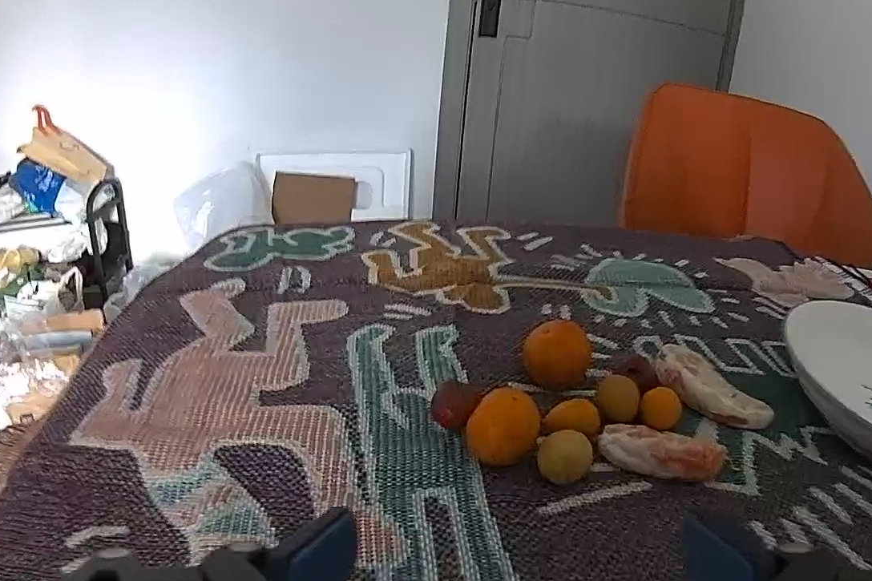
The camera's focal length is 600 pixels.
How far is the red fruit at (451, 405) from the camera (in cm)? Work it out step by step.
Real size ~ 2.5 cm
Edges: (440, 425), (465, 384)
Apparent size = sqrt((465 - 440)**2 + (425 - 384)**2) = 48 px
Depth = focal length * real size / apparent size = 600 * 2.5 / 48 = 31.2 cm
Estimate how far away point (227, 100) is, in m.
1.431
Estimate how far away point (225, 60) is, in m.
1.366
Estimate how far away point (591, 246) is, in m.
0.560
